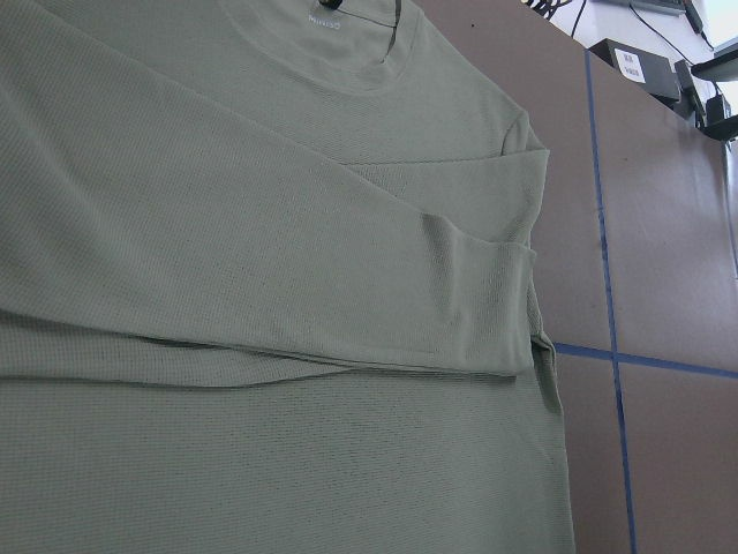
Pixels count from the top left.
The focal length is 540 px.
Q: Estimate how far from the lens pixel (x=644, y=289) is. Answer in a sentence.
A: As far as I can tell, pixel (x=644, y=289) is 66.1 centimeters from the camera.
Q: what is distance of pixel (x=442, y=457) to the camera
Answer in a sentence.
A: The depth of pixel (x=442, y=457) is 40.9 centimeters.
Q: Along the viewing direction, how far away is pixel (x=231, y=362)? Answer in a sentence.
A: Pixel (x=231, y=362) sits 32.1 centimeters from the camera.
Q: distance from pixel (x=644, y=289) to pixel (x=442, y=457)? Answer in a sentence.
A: The segment joining pixel (x=644, y=289) and pixel (x=442, y=457) has a length of 39.9 centimeters.
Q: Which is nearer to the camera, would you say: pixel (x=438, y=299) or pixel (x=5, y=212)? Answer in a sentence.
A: When pixel (x=438, y=299) and pixel (x=5, y=212) are compared by distance to the camera, the closer is pixel (x=5, y=212).
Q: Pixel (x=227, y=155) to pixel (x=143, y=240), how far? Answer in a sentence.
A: Between pixel (x=227, y=155) and pixel (x=143, y=240), the distance is 8.3 centimeters.
